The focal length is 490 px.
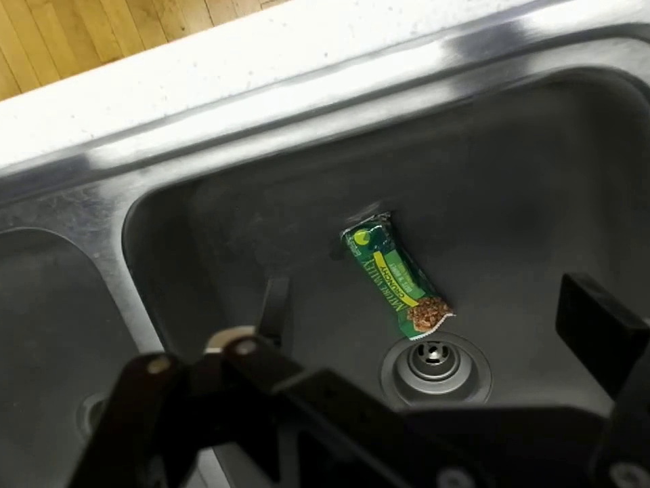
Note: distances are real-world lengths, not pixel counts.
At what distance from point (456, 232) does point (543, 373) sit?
0.573 ft

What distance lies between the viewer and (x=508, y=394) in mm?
505

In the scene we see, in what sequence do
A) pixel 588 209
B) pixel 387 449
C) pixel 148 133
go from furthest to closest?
1. pixel 588 209
2. pixel 148 133
3. pixel 387 449

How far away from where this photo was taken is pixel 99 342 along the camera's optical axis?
1.783 ft

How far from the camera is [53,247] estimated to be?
50.2cm

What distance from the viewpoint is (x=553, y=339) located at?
0.47m

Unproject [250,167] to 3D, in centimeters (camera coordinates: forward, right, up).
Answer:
(44.5, -6.7, 6.9)

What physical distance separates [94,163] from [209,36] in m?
0.12

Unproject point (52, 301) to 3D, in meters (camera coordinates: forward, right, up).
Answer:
(0.530, -0.289, -0.061)

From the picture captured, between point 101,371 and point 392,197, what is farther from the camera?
point 101,371

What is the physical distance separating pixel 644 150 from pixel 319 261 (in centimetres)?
27.7

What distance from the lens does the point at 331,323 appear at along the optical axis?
500mm

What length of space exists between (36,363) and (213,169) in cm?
39.4

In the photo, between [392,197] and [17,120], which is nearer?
[17,120]

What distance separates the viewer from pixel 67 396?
1.907 feet

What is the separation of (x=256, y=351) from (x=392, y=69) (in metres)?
0.21

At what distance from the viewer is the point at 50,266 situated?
0.51m

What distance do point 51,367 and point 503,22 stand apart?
570mm

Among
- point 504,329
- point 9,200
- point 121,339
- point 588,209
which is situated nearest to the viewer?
point 9,200

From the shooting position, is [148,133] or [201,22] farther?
[201,22]

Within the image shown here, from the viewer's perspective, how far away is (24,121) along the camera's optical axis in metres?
0.33

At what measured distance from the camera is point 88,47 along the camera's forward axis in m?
1.24

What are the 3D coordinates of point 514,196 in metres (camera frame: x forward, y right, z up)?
(0.423, 0.164, 0.041)
